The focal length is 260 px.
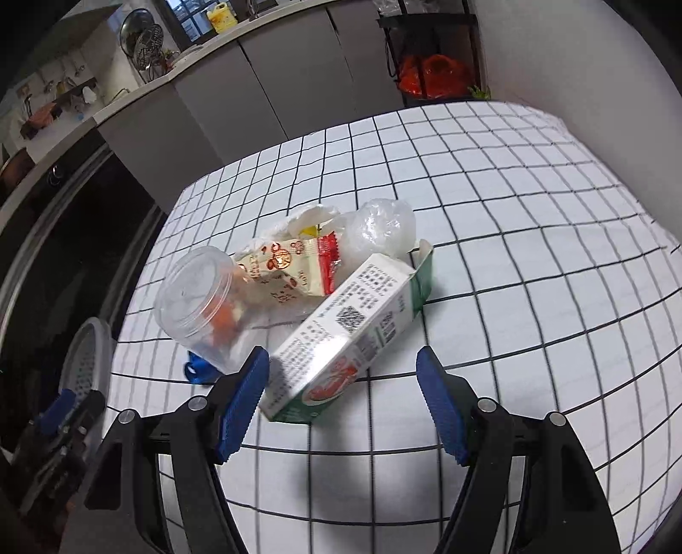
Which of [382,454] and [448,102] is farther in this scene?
[448,102]

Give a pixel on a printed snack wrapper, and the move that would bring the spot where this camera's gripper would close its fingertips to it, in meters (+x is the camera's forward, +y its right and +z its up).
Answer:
(290, 268), offset (0.014, -0.030, 0.049)

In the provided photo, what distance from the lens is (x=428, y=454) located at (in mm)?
121

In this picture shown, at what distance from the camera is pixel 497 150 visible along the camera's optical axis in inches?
9.30

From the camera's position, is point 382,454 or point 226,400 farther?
point 382,454

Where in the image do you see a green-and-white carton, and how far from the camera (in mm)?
[345, 328], 122 mm

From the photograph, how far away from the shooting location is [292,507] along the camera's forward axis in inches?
4.76

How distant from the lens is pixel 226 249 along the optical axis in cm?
27.7

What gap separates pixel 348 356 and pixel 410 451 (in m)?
0.07

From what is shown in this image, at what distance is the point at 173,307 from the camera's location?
0.354ft

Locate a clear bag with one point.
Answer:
(379, 225)

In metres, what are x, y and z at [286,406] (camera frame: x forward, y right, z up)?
(0.115, -0.027, -0.056)

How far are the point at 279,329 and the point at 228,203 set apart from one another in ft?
0.81

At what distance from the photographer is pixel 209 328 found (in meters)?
0.11

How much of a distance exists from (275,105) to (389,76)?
0.48 metres

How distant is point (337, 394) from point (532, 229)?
0.649 ft

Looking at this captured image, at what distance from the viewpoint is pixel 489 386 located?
130mm

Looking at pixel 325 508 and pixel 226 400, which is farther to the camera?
pixel 325 508

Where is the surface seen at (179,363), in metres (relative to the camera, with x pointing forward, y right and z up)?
(0.211, -0.157, -0.070)

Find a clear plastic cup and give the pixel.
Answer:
[200, 302]

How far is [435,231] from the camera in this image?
0.20 m
